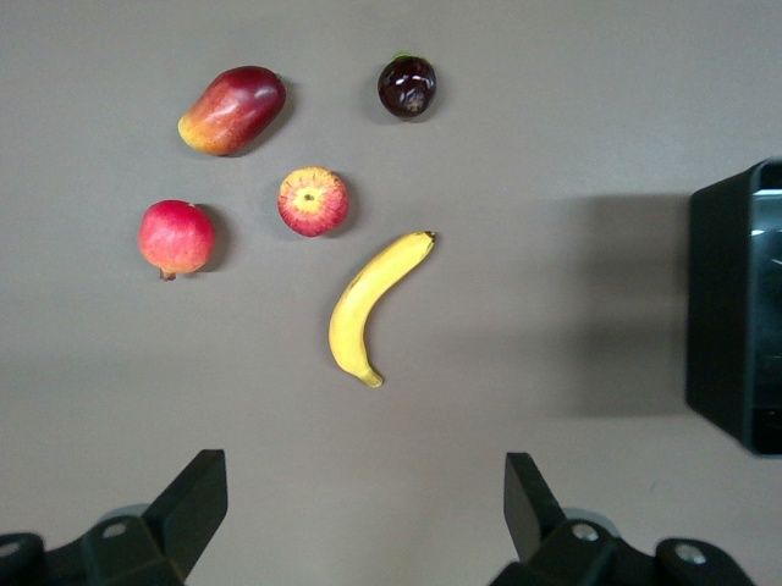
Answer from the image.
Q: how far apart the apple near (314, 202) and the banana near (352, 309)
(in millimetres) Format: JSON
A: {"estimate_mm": 123}
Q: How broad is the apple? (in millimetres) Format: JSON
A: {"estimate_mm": 72}
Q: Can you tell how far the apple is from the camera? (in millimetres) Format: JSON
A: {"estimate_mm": 482}
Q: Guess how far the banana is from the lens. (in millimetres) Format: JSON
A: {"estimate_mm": 523}
